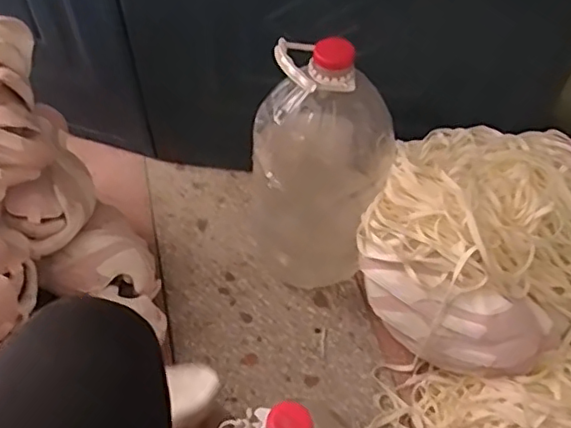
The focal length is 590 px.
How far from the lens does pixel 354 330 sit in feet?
3.123

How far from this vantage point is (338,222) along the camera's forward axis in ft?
3.405

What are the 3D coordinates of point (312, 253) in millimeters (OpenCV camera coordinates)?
(47, 69, 1031)

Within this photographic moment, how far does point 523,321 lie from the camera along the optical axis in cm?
76.6

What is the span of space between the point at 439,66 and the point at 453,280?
0.289 m

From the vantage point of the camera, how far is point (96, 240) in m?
0.873

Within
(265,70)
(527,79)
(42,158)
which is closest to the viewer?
(42,158)

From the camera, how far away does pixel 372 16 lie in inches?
32.07

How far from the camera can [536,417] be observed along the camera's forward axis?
761 millimetres

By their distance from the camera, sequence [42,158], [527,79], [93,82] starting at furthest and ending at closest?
[93,82]
[527,79]
[42,158]

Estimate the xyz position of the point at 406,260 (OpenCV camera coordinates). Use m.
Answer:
(0.158, 0.061, 0.777)

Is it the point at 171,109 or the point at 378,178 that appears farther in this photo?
the point at 171,109

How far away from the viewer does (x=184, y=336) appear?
0.930 metres

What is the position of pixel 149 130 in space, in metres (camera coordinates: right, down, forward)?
(-0.262, -0.161, 1.123)

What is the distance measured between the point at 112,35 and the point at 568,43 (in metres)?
0.677

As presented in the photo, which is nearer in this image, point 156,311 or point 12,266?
point 12,266

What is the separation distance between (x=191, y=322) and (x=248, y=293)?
0.109m

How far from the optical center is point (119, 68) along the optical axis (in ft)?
3.355

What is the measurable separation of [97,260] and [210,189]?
30.1 cm

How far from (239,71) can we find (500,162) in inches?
16.51

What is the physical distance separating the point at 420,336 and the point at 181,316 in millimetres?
381

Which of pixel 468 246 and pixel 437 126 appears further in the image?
pixel 437 126

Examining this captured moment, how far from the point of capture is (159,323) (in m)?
0.843
